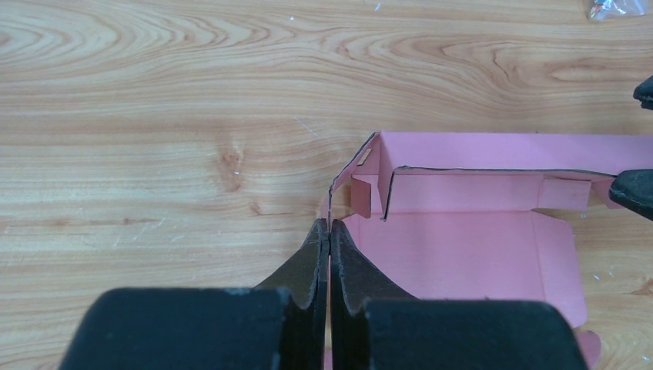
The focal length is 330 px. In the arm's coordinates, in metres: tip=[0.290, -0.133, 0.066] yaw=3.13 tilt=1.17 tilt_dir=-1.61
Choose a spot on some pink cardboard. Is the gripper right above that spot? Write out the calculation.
Pink cardboard: pixel (447, 229)
Going straight down, the gripper lands at: (323, 241)
Error right in the picture: about 0.079 m
Error up in the picture: about 0.009 m
Picture right, in the arm's axes = (cos(yaw), sin(yaw)) = (cos(3.13), sin(3.13)) = (-1.000, 0.012)
Picture up, in the arm's axes = (-sin(yaw), cos(yaw)) = (-0.012, -1.000)
Move = error right * picture right + error up * picture up = 0.079 * (-1.000, 0.012) + 0.009 * (-0.012, -1.000) = (-0.079, -0.008) m
New position = tip + move = (0.290, -0.133) + (-0.079, -0.008) = (0.211, -0.141) m
Length of the move = sqrt((-0.079)^2 + (-0.008)^2) = 0.079 m
Lined up (within 0.02 m)? 0.079 >= 0.02, so no
